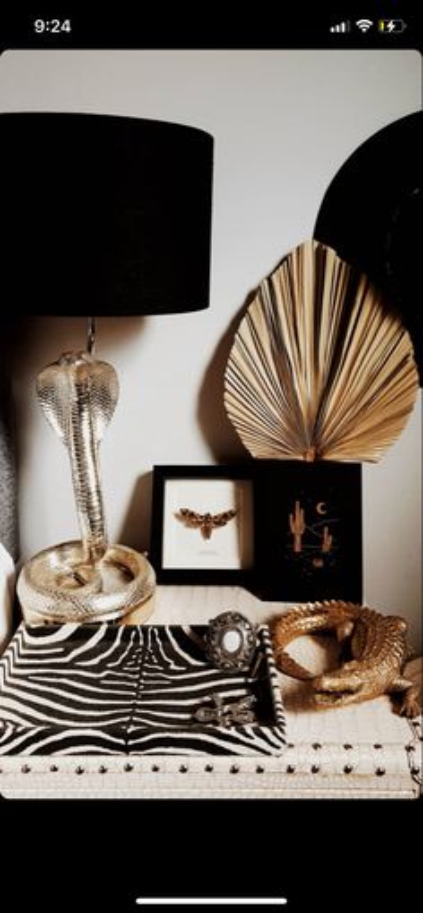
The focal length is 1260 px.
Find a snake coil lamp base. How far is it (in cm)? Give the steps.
Location: (90, 557)
Edge pixels: (76, 353), (90, 622)
Size in pixels = sqrt((90 - 76)^2 + (622 - 353)^2) = 269 px
Real size: about 36.0 cm
Distance from the camera = focal length * real size / size in pixels = 1260 * 36.0 / 269 = 168.6 cm
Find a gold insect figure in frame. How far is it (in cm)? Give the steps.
Location: (205, 520)
Edge pixels: (176, 516), (230, 520)
Size in pixels = sqrt((230 - 176)^2 + (520 - 516)^2) = 54 px
Real size: about 7.8 cm
Distance from the camera = focal length * real size / size in pixels = 1260 * 7.8 / 54 = 182.0 cm
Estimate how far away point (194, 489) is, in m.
1.849
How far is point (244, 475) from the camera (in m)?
1.847
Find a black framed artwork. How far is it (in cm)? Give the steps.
Location: (309, 530)
Edge pixels: (309, 464), (310, 600)
Size in pixels = sqrt((310 - 309)^2 + (600 - 464)^2) = 136 px
Real size: about 19.3 cm
Distance from the camera = focal length * real size / size in pixels = 1260 * 19.3 / 136 = 178.8 cm
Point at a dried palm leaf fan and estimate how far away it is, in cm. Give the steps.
Location: (319, 364)
Edge pixels: (312, 242), (323, 459)
Size in pixels = sqrt((323 - 312)^2 + (459 - 242)^2) = 217 px
Real size: about 31.3 cm
Distance from the camera = focal length * real size / size in pixels = 1260 * 31.3 / 217 = 181.7 cm
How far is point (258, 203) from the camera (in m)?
1.800
